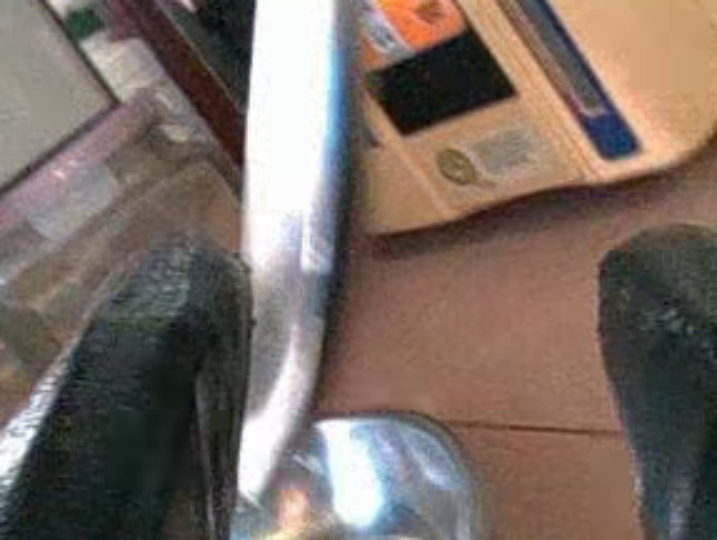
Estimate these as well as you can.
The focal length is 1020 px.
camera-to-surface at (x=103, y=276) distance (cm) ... 42
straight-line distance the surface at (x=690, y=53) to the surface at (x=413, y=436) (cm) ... 17
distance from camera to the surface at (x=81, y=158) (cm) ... 43
